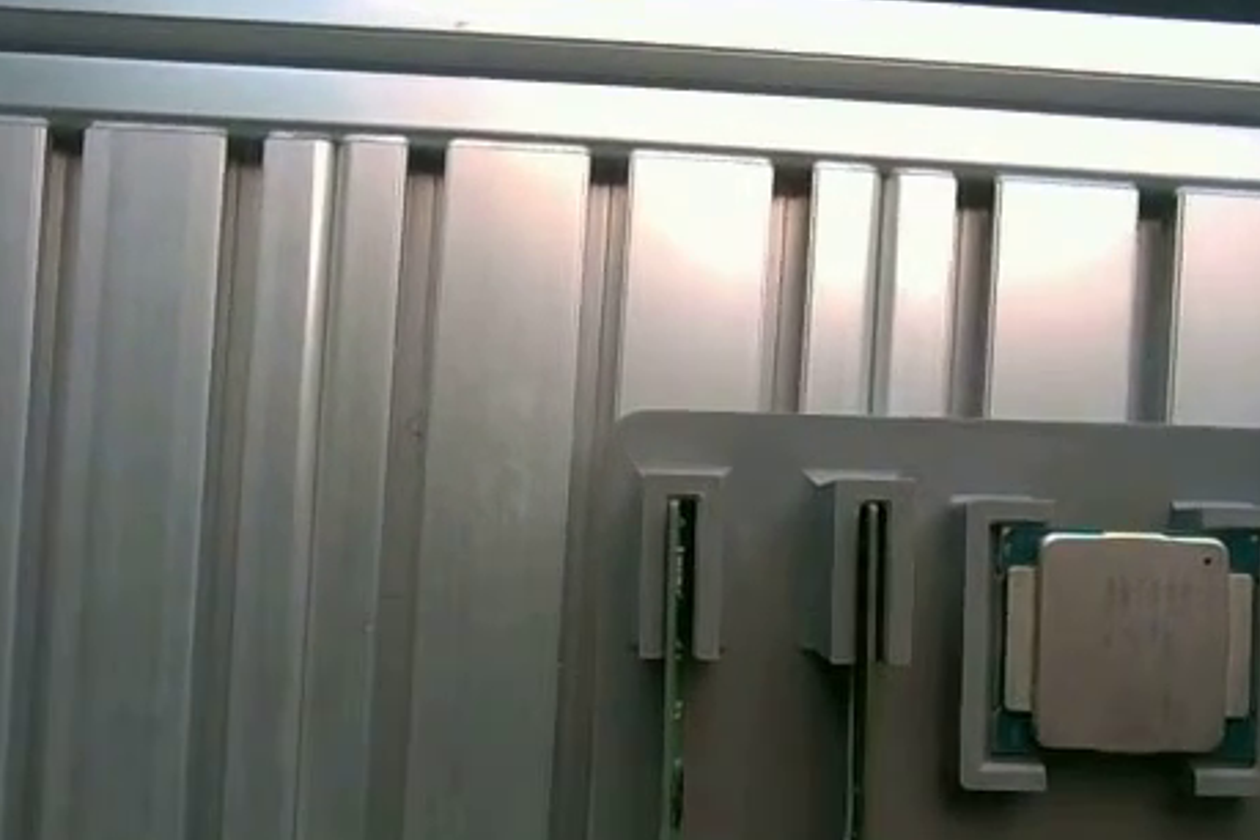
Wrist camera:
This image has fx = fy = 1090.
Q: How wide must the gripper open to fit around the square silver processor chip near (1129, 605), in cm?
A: 3.8 cm
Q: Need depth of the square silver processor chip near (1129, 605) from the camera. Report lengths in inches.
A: 8.3 in
